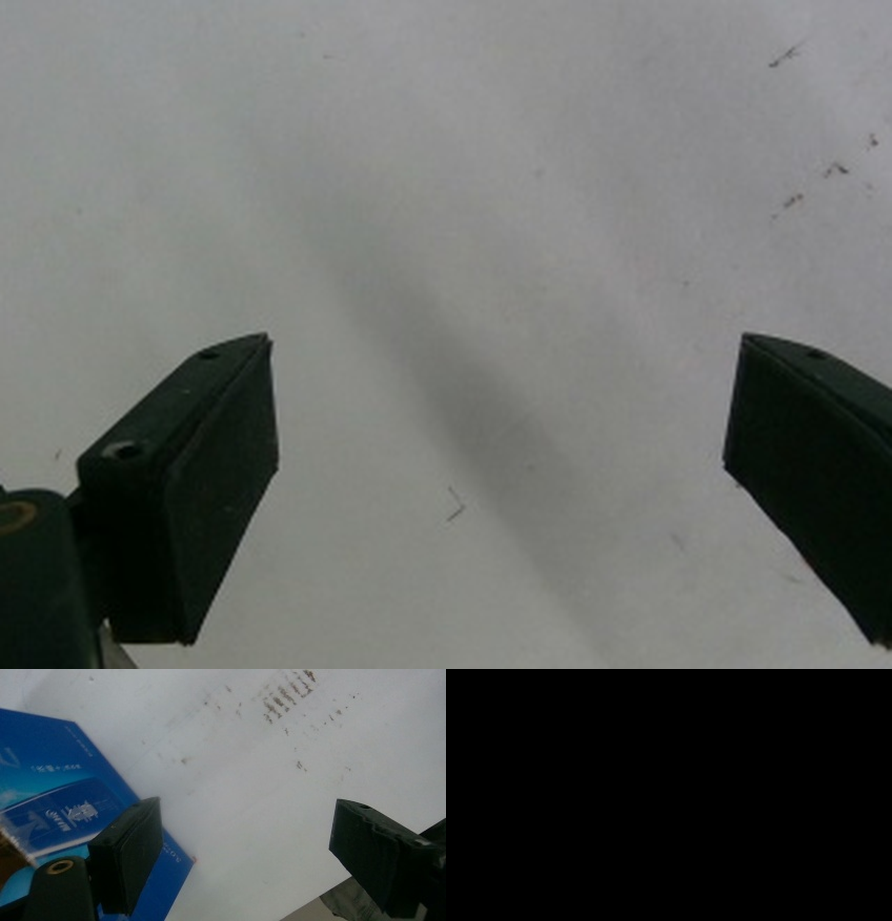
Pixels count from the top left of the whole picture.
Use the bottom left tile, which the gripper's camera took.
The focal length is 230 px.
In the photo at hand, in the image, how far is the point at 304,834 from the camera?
297mm

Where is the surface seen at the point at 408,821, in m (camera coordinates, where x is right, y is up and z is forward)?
(0.231, -0.033, 0.282)

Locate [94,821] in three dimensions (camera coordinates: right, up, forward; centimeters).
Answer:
(-11.9, -2.5, 21.0)

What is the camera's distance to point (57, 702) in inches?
11.61

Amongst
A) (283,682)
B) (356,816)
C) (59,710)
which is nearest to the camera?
(356,816)

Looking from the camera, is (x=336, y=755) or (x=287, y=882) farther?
(x=287, y=882)

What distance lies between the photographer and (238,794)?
0.295 meters

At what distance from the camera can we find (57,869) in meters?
0.064

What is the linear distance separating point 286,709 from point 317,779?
9.3 cm

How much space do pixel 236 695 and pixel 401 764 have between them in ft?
0.701

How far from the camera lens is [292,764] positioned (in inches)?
11.10

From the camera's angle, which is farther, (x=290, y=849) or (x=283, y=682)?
(x=290, y=849)

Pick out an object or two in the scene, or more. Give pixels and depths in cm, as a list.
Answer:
- blue box [54,799]: 18.8 cm

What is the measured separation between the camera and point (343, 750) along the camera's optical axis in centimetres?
27.4

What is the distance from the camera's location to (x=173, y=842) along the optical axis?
0.305m

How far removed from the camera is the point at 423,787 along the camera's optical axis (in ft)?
0.903

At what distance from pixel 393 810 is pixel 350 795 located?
2.18 inches

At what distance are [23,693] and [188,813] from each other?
0.875 ft
